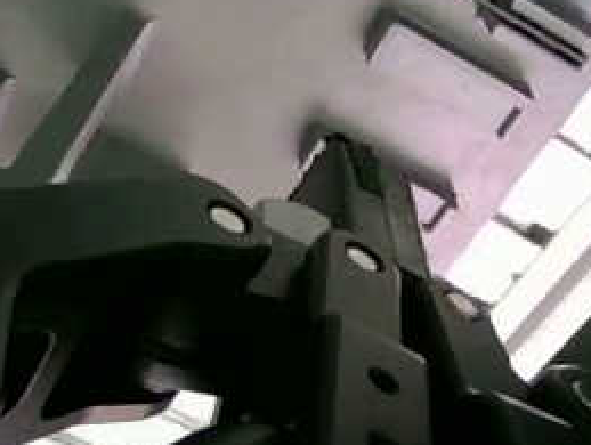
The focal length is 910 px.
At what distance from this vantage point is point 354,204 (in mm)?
147

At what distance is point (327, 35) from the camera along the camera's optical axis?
0.307 meters

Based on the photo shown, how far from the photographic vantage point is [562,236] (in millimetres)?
351

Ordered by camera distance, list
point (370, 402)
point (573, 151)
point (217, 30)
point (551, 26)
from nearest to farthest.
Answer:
point (370, 402), point (551, 26), point (217, 30), point (573, 151)

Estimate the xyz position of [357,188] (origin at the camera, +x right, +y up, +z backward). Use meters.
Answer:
(0.010, 0.006, -0.152)

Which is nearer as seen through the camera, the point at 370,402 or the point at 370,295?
the point at 370,402

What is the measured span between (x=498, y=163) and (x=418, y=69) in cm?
5.2

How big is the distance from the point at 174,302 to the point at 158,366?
0.033ft

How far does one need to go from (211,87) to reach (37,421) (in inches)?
8.88

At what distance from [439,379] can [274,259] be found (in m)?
0.028

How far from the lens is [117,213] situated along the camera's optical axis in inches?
4.26

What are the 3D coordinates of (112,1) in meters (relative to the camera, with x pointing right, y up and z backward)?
(-0.061, 0.074, -0.304)

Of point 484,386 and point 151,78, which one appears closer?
point 484,386

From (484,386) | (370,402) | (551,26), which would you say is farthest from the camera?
(551,26)

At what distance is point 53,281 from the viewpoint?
9.6 centimetres

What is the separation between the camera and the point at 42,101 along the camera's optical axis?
32.3 centimetres

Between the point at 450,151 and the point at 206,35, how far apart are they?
96 millimetres

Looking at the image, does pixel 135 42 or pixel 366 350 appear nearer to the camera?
pixel 366 350

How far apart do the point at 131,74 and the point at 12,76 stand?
43mm

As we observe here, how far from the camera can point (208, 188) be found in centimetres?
12.3

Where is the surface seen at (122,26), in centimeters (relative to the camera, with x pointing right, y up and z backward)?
(-5.8, 6.5, -30.3)

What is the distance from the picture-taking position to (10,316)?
0.086 m

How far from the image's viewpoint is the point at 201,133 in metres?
0.326
